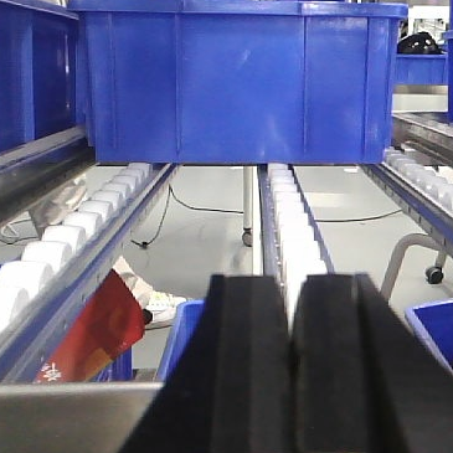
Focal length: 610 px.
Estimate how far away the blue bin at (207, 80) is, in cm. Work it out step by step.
Real span ≈ 32.6 cm
Endpoints: (90, 78), (393, 85)
Span in the image = √((393 - 90)² + (85 - 78)²) = 303 px
Distance from the camera = focal length × real span / span in the image = 610 × 32.6 / 303 = 65.6 cm
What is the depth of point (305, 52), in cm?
64.7
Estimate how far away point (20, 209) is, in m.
0.561
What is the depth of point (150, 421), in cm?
7.4
